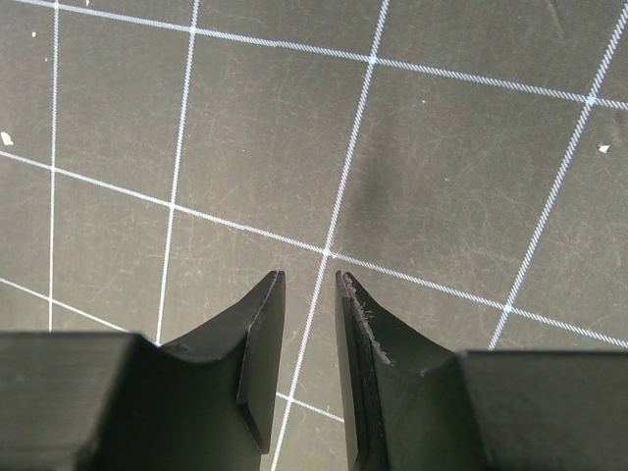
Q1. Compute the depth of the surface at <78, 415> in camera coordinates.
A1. 3.0 centimetres

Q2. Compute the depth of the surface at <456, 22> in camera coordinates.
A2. 18.4 centimetres

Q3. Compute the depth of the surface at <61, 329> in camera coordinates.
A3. 31.4 centimetres

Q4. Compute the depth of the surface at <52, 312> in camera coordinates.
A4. 31.3 centimetres

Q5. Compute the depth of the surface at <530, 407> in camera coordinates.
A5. 3.1 centimetres

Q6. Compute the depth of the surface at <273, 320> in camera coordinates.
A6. 10.3 centimetres

